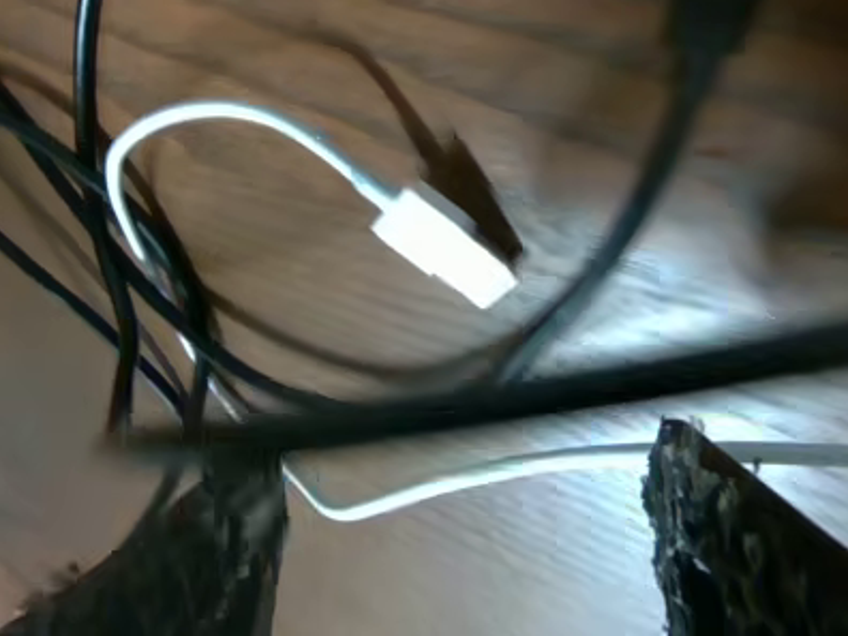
the white plug at (422, 225) approach depth from the gripper tips:
1.9 inches
the white plug at (422, 225) sideways distance from gripper:
left: 0.2 inches
EE vertical move in image to aim at the white plug at (422, 225):
up
